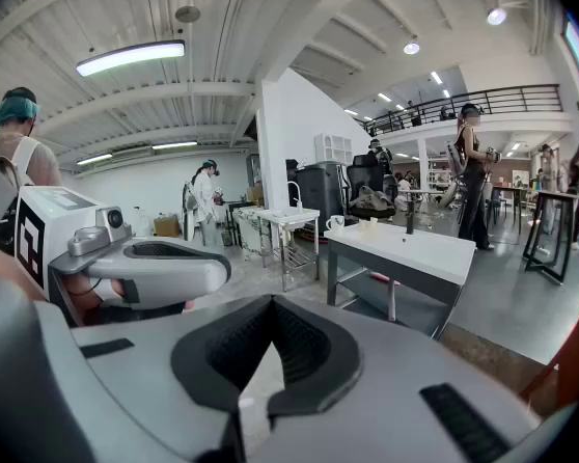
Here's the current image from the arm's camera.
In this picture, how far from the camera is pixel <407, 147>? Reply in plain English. Approximately 16.8 feet.
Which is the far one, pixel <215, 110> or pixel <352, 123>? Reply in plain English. Pixel <352, 123>, by depth.
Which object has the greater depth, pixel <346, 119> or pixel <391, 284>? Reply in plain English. It would be pixel <346, 119>.
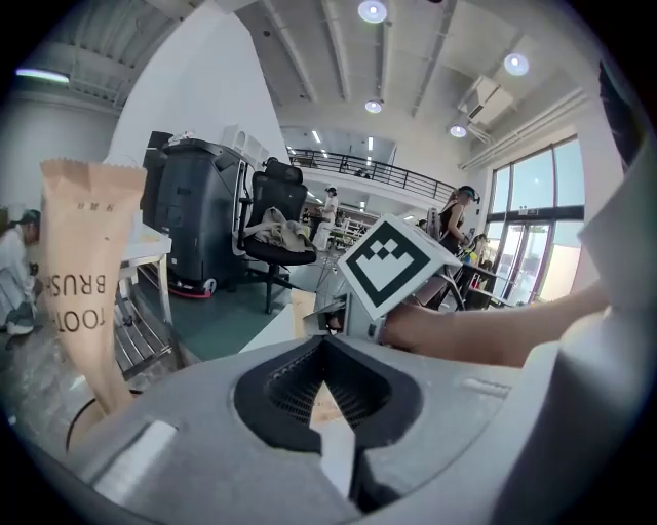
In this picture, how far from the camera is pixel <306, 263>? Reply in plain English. Approximately 3.6 feet.
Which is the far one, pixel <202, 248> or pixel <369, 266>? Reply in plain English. Pixel <202, 248>, by depth.
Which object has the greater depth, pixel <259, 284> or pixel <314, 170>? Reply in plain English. It would be pixel <314, 170>.
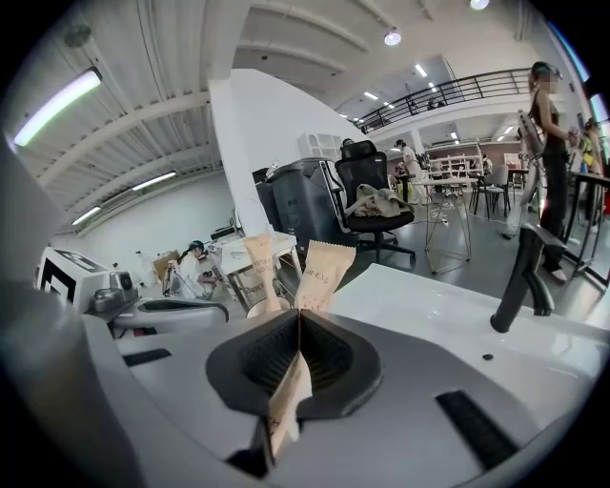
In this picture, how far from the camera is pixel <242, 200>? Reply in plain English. Approximately 4.5 feet.
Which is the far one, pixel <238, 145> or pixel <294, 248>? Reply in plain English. Pixel <238, 145>, by depth.
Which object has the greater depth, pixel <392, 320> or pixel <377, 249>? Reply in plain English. It would be pixel <377, 249>.
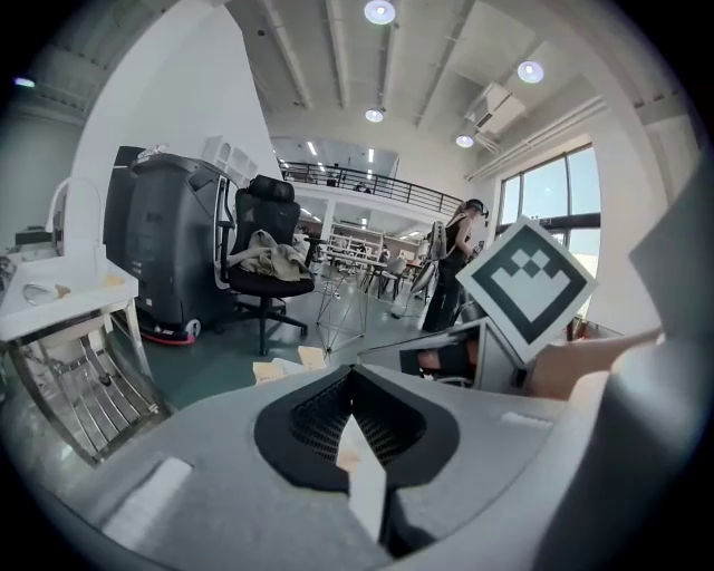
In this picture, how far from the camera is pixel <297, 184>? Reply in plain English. Approximately 17.4 feet.
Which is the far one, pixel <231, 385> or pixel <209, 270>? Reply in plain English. Pixel <209, 270>, by depth.
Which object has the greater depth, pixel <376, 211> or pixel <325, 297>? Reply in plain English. It would be pixel <376, 211>.
